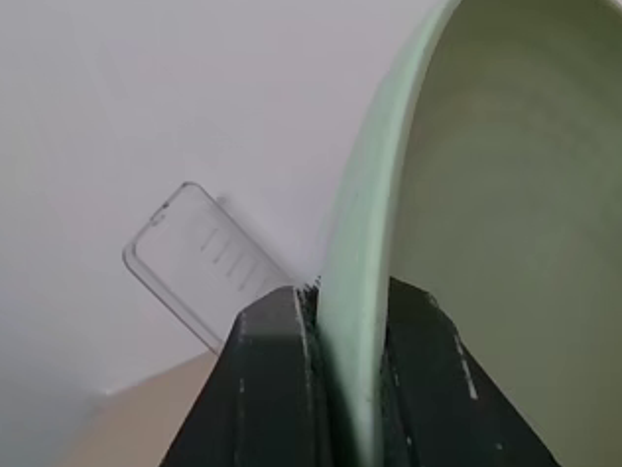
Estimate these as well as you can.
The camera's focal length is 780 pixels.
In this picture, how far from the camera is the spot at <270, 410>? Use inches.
approximately 2.6 in
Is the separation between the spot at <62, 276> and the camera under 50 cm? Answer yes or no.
no
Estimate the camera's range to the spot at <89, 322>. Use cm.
approximately 82.0 cm
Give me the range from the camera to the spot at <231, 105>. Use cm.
approximately 61.7 cm
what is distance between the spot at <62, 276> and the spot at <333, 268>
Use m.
approximately 0.761 m
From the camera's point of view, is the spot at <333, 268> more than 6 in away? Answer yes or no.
no
